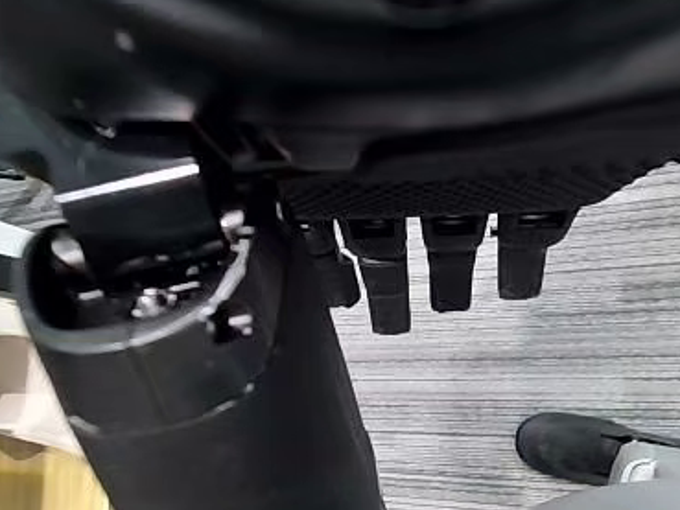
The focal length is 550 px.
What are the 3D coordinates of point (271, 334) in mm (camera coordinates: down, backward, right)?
(9, -62, -8)

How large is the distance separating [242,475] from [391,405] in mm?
597

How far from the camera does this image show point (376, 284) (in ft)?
0.546

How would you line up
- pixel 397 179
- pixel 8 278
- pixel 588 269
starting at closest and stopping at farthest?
pixel 397 179
pixel 8 278
pixel 588 269

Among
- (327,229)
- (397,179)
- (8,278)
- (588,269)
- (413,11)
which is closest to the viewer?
(413,11)

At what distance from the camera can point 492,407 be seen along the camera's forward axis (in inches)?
23.07

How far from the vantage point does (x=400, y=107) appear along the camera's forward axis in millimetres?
56

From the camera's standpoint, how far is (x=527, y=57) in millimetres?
52

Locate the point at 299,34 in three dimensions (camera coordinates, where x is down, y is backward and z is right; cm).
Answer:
(-1.8, -5.0, -0.3)

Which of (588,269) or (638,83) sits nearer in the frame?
(638,83)

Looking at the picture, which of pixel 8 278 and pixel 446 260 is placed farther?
pixel 8 278

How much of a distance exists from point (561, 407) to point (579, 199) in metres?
0.542

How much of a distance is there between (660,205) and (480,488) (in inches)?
13.88

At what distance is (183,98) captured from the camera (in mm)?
56

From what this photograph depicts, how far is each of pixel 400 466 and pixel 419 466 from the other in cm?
2.2

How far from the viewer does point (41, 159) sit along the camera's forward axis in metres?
0.066

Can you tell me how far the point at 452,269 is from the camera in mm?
152

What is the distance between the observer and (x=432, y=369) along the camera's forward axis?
62.6 centimetres

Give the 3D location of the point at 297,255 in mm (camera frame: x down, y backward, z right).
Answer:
(0, -70, -5)

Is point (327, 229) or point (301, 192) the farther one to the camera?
point (327, 229)

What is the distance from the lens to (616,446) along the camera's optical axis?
50.7cm

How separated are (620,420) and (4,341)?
1.828 feet

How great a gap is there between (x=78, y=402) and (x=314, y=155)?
0.120ft
